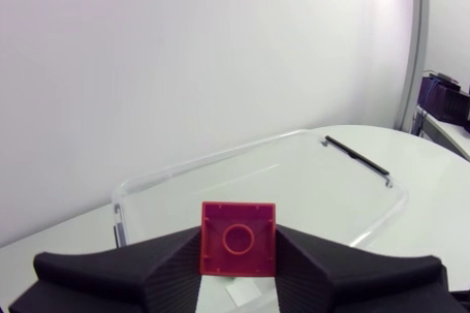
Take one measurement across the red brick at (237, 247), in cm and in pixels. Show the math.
True span ≈ 3.2 cm
Opposite edges: (237, 202), (237, 276)
Span in the image = 276 - 202 = 74 px
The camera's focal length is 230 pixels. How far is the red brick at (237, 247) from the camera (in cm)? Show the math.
Depth = focal length * true span / span in the image = 230 * 3.2 / 74 = 9.9 cm
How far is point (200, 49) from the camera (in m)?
0.442
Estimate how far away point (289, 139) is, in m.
0.321
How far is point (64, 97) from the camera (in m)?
0.327
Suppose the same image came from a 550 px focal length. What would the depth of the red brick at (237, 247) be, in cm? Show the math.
Depth = focal length * true span / span in the image = 550 * 3.2 / 74 = 23.8 cm
